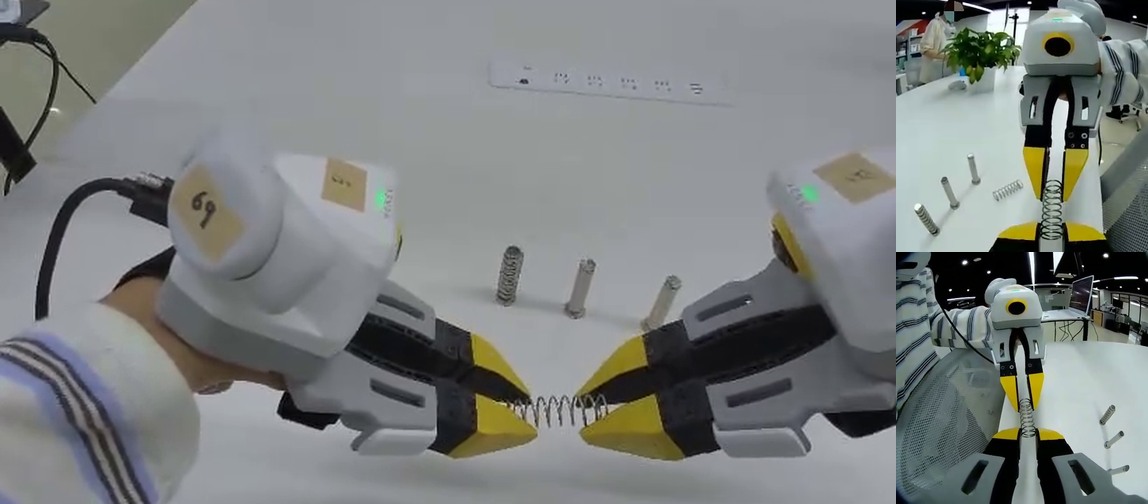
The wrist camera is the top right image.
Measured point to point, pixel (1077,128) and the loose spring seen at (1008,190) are 17.2cm apart.
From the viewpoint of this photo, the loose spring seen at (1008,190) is 26.4cm away.
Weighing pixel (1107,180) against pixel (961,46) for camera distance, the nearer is pixel (1107,180).
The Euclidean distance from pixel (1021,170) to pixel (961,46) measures 63.4cm.
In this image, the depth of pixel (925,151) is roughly 37.4cm.
